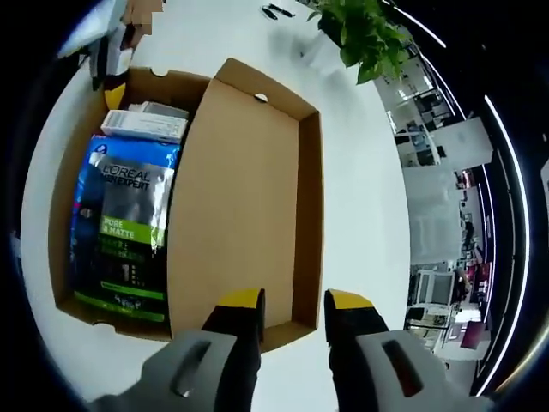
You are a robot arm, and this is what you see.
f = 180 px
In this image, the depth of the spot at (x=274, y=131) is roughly 22.9cm.
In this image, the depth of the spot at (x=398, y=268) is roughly 53.2cm.
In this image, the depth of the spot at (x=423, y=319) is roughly 202.1cm.
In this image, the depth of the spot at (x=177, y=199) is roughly 13.8cm.
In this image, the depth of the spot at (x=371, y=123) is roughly 59.6cm.
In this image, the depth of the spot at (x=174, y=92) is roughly 17.2cm.
